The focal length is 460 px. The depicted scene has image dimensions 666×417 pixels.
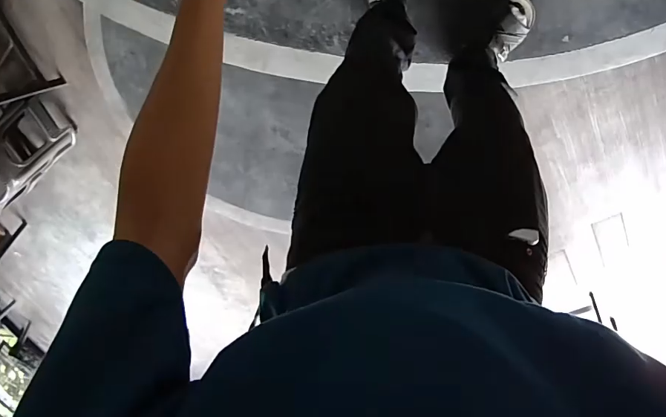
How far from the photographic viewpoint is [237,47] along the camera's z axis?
50.94 inches

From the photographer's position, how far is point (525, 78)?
118.1 cm

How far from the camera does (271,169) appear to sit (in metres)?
1.813

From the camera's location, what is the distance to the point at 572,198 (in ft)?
5.798

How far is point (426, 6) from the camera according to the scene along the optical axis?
1048 millimetres

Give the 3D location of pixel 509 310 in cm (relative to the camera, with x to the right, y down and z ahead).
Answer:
(12.3, 7.6, 30.8)

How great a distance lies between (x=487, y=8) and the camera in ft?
3.320

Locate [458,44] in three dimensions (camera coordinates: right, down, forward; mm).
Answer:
(306, -406, 1056)

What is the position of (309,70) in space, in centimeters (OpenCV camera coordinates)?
(-7.2, -38.9, 127.1)

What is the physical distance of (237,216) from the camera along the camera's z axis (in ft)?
6.739

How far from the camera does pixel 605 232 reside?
1.869 m

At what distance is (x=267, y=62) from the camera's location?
4.250 feet
